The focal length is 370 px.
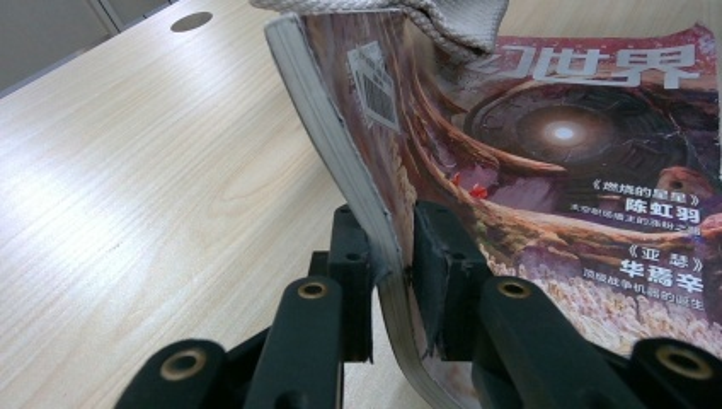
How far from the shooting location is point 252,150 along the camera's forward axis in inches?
9.64

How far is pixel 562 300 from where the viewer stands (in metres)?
0.142

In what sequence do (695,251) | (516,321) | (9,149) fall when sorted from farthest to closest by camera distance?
1. (9,149)
2. (695,251)
3. (516,321)

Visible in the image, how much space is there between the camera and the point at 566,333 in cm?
5.8

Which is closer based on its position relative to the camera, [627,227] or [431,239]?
[431,239]

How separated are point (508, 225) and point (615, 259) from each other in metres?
0.044

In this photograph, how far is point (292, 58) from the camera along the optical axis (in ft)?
0.235

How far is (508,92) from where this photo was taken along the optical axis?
0.237m

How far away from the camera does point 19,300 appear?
0.193 meters

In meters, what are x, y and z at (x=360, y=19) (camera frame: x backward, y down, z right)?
(-0.112, -0.056, 0.000)

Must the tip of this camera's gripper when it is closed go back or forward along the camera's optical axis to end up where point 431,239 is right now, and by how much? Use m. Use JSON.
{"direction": "back", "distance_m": 0.029}

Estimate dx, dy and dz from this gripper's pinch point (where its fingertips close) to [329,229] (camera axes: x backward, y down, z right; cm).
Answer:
(-7.8, 0.5, -2.6)

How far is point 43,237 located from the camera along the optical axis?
221mm

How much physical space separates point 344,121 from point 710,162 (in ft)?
0.660

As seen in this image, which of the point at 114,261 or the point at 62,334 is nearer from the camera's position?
the point at 62,334

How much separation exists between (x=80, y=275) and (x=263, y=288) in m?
0.107

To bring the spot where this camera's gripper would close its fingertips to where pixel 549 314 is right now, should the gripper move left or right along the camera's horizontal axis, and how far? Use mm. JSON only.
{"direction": "right", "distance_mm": 22}

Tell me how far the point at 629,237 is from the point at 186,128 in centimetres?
28.2

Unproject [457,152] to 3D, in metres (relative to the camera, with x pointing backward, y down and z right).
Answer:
(-0.206, -0.029, 0.053)

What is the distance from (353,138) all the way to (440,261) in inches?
1.25

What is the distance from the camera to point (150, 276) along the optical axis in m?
0.189

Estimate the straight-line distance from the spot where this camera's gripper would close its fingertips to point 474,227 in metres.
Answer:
0.076

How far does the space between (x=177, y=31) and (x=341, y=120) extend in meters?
0.422

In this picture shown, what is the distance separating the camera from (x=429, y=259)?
0.276 feet

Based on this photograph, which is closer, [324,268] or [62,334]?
[324,268]

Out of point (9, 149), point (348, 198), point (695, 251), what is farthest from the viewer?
point (9, 149)

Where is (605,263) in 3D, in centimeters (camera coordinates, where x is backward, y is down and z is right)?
(-15.3, 2.5, 10.2)
